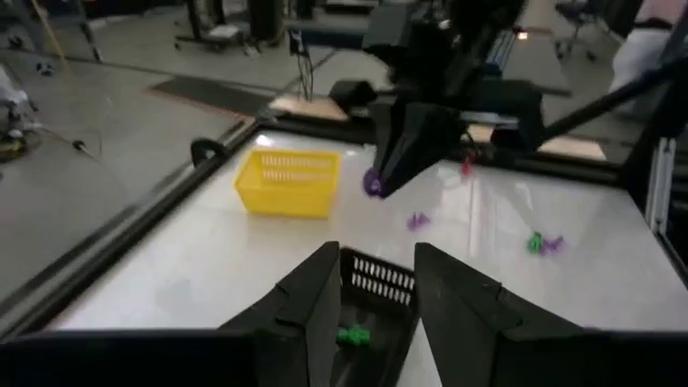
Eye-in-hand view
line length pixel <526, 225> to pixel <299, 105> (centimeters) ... 56.2
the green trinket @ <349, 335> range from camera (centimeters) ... 36.8
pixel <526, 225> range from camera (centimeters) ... 53.3
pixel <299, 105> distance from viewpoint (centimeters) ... 84.0
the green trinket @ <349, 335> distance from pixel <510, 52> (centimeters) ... 102.4
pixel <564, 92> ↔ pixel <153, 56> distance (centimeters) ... 415.6
